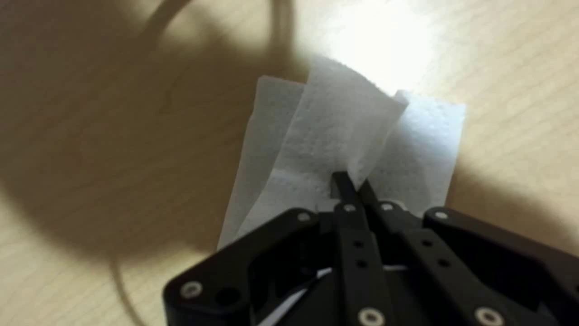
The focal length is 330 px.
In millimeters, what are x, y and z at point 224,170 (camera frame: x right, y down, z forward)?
(-39, 4, 193)

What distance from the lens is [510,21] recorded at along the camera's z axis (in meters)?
0.163

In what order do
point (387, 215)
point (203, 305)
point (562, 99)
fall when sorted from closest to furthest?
point (203, 305) → point (387, 215) → point (562, 99)

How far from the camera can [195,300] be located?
0.271ft

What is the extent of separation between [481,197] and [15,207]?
285mm

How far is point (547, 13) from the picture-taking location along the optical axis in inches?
6.33

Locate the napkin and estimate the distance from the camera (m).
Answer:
(334,113), 0.173 m

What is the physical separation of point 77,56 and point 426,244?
22.4 centimetres

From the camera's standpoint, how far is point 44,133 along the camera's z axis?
214mm

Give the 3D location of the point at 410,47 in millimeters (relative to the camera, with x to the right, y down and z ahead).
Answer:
(62, -60, 172)

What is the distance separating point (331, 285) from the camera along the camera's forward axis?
3.51 inches

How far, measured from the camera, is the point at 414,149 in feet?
0.562

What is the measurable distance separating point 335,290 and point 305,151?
0.331 feet

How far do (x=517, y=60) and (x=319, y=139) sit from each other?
104 millimetres

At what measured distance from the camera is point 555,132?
16.2 centimetres

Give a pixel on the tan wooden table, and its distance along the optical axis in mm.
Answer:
[510, 76], 164 mm

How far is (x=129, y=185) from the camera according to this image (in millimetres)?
205

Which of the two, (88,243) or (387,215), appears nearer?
(387,215)

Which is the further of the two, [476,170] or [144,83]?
[144,83]
